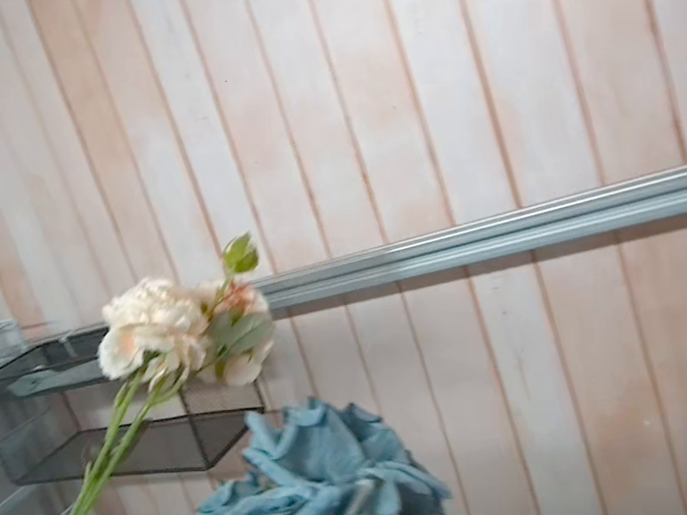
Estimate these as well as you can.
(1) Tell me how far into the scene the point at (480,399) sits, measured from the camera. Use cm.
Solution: around 62.9 cm
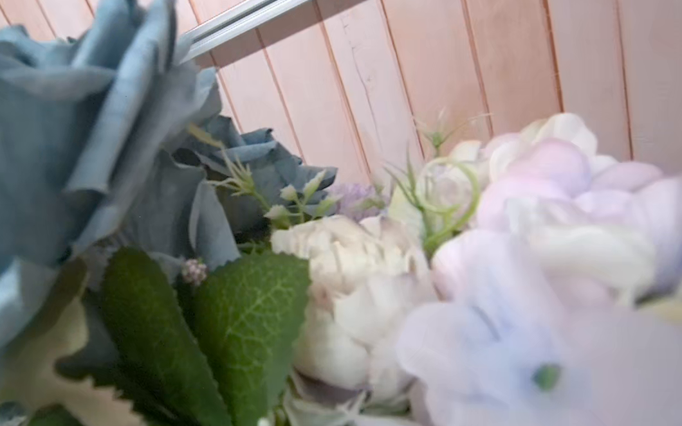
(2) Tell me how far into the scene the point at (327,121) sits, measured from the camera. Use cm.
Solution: around 57.4 cm
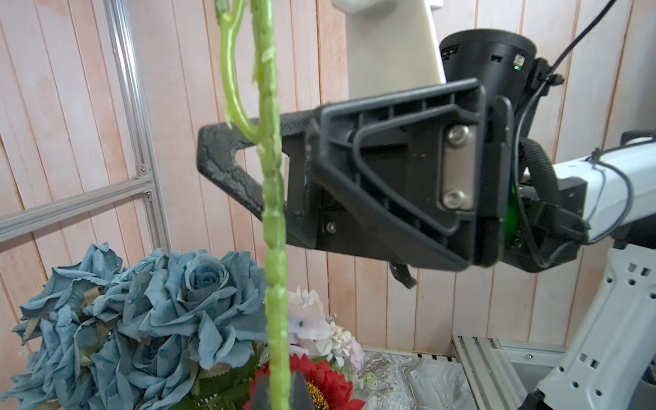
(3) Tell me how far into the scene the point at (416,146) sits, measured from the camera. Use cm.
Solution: around 12.1 cm
